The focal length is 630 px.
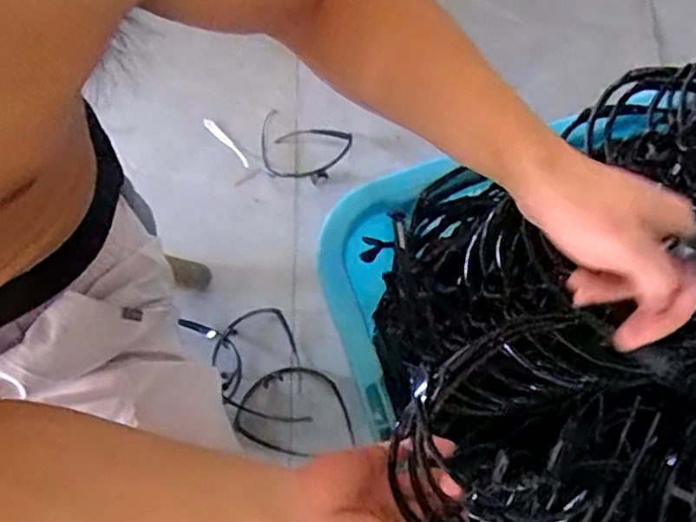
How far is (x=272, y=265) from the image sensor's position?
99.1 cm

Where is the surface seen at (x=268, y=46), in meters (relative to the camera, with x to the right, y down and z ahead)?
(-0.131, -0.355, 1.042)

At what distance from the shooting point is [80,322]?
1.481 ft

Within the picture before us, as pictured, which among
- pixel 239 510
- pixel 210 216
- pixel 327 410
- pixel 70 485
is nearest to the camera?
pixel 70 485

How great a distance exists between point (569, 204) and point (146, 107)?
87.2 centimetres

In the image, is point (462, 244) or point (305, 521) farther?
point (462, 244)

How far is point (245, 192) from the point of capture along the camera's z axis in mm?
1026

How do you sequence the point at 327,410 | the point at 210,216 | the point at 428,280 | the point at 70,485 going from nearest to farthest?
the point at 70,485
the point at 428,280
the point at 327,410
the point at 210,216

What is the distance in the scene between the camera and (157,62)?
1.063 metres

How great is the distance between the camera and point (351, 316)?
1.940 feet

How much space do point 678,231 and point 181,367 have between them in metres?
0.365

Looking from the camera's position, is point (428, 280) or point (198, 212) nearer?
point (428, 280)

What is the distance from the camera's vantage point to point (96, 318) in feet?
1.496

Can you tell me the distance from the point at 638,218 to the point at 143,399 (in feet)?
1.171

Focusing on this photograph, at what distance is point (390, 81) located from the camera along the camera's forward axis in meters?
0.418

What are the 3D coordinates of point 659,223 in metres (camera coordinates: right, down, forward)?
(0.175, -0.021, 0.354)

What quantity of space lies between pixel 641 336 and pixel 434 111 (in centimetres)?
19.1

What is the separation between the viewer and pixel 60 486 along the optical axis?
0.341 metres

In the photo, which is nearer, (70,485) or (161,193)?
(70,485)

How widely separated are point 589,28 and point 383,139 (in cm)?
43.4

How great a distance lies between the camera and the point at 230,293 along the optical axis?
978 millimetres

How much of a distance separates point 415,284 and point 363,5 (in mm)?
257

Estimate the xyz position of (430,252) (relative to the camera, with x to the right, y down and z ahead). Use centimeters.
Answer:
(7.8, -0.8, 59.5)
